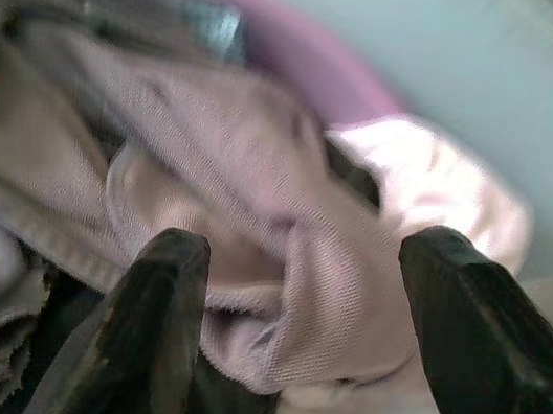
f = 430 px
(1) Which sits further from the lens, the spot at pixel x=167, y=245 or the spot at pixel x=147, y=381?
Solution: spot at pixel x=167, y=245
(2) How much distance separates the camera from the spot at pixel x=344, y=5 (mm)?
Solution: 237
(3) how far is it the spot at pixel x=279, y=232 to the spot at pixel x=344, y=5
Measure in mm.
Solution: 158
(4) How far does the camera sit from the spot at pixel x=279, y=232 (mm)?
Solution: 140
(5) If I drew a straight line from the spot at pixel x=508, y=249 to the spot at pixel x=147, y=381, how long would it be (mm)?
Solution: 190
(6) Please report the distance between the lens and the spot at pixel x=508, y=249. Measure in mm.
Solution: 200
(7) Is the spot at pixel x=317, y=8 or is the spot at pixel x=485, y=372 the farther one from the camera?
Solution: spot at pixel x=317, y=8
